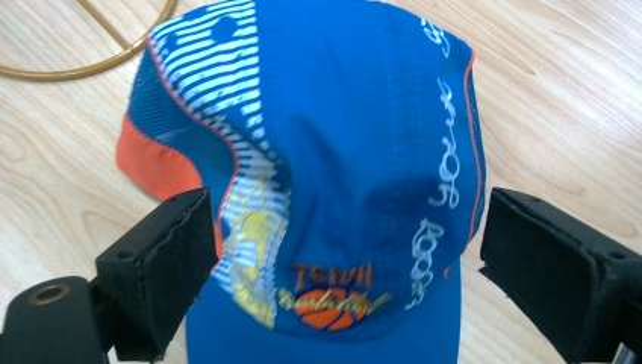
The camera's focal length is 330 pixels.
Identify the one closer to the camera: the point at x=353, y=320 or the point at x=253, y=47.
The point at x=253, y=47.
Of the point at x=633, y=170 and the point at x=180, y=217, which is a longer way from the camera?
The point at x=633, y=170.
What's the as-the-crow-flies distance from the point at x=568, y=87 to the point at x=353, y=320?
24.5 centimetres.
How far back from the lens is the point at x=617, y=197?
22.7 centimetres.
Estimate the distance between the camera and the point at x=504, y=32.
25.8 centimetres.
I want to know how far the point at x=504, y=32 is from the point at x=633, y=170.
13.7 centimetres.
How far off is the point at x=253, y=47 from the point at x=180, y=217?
6.5 centimetres.
